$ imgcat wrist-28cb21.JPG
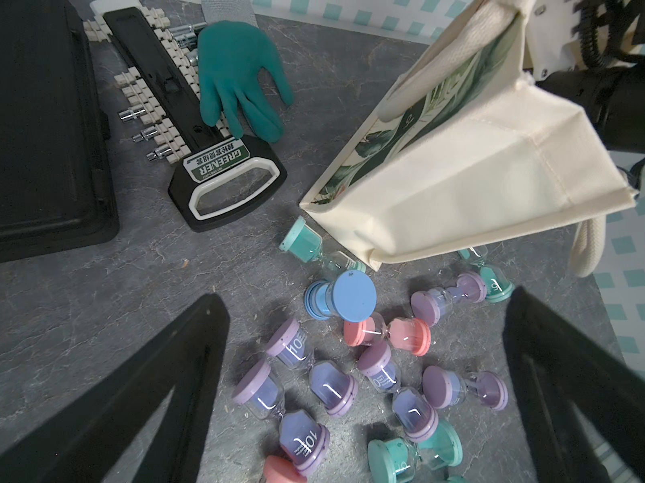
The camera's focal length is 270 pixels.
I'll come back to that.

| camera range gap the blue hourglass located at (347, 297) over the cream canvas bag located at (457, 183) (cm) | 5.3 |
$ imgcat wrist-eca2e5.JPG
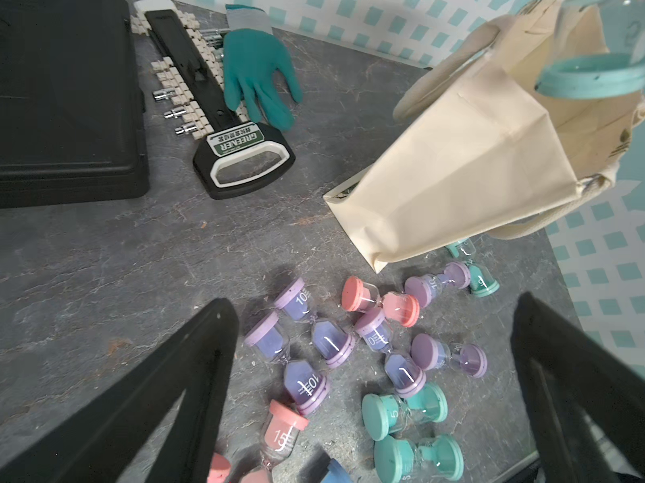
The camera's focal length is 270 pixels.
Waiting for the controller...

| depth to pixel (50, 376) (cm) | 23.0 |
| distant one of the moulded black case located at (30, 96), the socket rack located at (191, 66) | socket rack |
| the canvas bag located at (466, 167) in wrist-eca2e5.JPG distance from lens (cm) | 23.7 |
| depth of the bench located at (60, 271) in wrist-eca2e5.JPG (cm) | 25.7 |
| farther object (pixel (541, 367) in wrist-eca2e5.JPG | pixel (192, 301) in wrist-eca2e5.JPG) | pixel (192, 301) in wrist-eca2e5.JPG |
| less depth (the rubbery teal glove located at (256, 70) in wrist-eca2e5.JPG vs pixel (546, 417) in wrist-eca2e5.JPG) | pixel (546, 417) in wrist-eca2e5.JPG |
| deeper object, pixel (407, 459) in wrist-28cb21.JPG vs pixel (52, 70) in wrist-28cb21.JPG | pixel (407, 459) in wrist-28cb21.JPG |
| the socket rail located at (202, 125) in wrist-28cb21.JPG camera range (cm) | 28.7 |
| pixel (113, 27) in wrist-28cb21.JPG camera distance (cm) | 28.0 |
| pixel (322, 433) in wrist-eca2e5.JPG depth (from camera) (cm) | 31.7 |
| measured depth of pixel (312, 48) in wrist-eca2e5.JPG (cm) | 47.2 |
